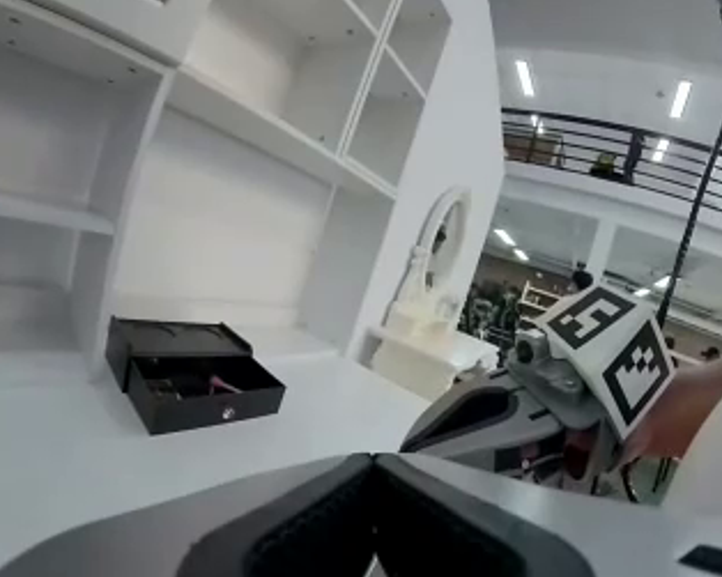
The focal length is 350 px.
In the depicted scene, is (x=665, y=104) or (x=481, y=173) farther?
(x=665, y=104)

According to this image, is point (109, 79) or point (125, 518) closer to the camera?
point (125, 518)

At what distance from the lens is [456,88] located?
5.039 feet

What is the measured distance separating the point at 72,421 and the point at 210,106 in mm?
567

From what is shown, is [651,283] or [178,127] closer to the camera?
[178,127]

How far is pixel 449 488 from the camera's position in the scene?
0.266 feet

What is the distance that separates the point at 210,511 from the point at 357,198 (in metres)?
1.06

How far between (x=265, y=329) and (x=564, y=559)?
103.4 cm

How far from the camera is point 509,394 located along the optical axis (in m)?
0.23

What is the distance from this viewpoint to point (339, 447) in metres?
0.56

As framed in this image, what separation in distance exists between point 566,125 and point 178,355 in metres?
5.24

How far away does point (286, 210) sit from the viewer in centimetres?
99.2

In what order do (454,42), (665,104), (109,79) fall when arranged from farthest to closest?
(665,104) > (454,42) > (109,79)

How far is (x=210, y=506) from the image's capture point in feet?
0.23

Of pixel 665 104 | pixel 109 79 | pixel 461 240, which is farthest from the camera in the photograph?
pixel 665 104

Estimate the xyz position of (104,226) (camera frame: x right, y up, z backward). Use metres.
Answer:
(-0.370, 0.089, -0.434)

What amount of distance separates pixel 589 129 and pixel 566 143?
398mm

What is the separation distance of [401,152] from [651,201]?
3.96 m

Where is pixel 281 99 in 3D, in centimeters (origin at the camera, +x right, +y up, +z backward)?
(-21.2, 49.8, -83.9)

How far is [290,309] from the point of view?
1.14 meters

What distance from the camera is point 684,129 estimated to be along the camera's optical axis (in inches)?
126.66

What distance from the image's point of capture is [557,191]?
391.2cm

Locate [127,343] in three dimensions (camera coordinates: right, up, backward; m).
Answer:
(-0.373, -0.088, -0.495)
